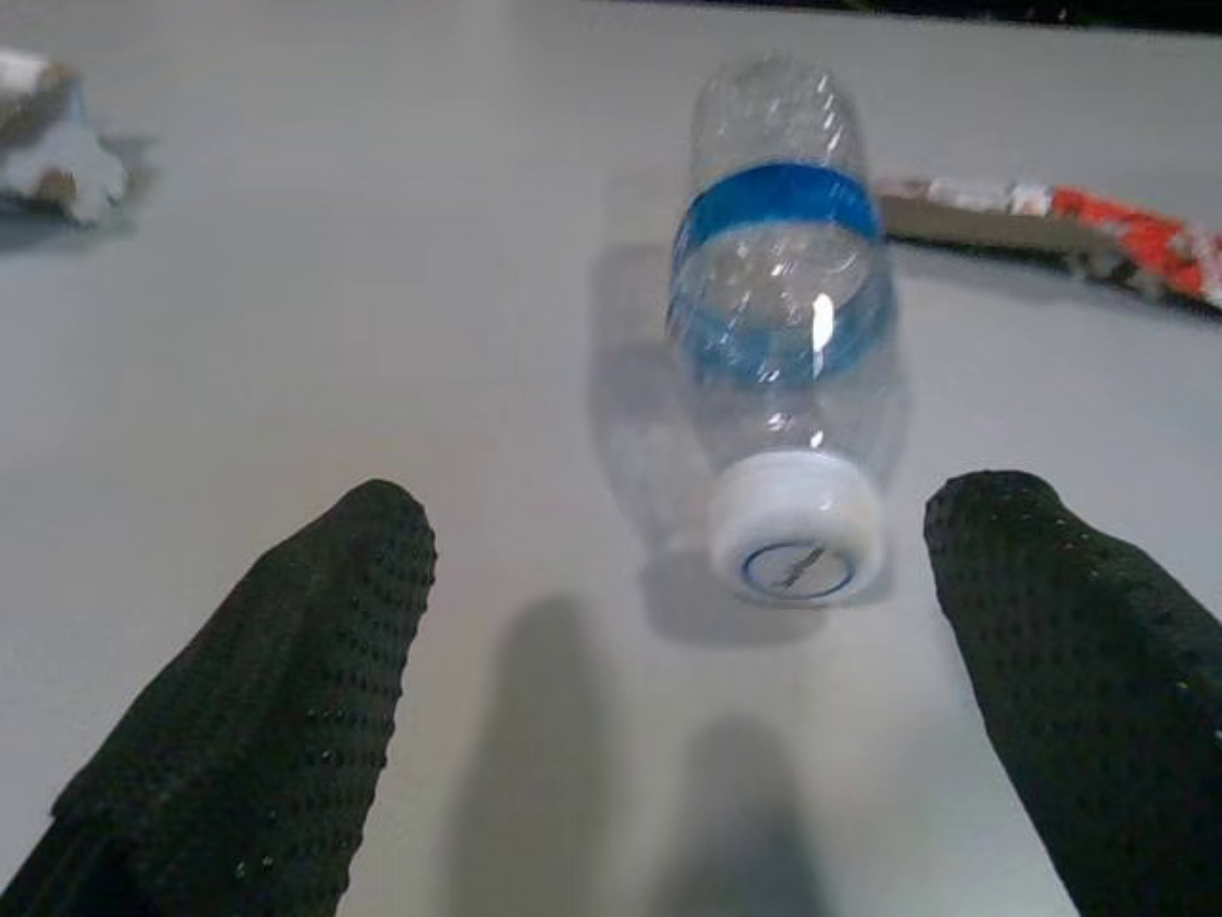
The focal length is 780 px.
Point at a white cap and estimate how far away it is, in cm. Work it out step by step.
Location: (795, 514)
Opposite edges: (711, 528), (881, 528)
Size in pixels = 881 - 711 = 170 px
Physical size: about 2.7 cm
Depth = focal length * physical size / size in pixels = 780 * 2.7 / 170 = 12.4 cm
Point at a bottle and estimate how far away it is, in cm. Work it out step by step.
Location: (783, 300)
Opposite edges: (669, 335), (894, 327)
Size in pixels = sqrt((894 - 669)^2 + (335 - 327)^2) = 225 px
Physical size: about 4.8 cm
Depth = focal length * physical size / size in pixels = 780 * 4.8 / 225 = 16.6 cm
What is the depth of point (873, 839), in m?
0.11
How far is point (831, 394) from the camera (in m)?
0.15
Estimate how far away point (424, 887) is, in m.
0.10
